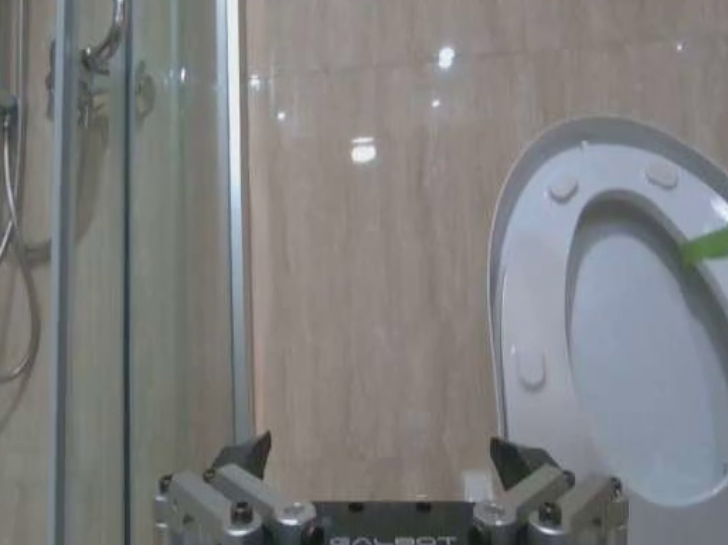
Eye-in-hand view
depth from camera for the surface at (174, 375)
Answer in centimetres. Leave out the unit. 63.7
depth from camera for the surface at (346, 184)
Answer in centimetres. Leave out the unit. 89.7
depth from camera for the surface at (713, 482)
Answer in centimetres. Leave out the unit. 53.3
depth from camera for the surface at (227, 316)
Answer in centimetres. Leave out the unit. 82.5
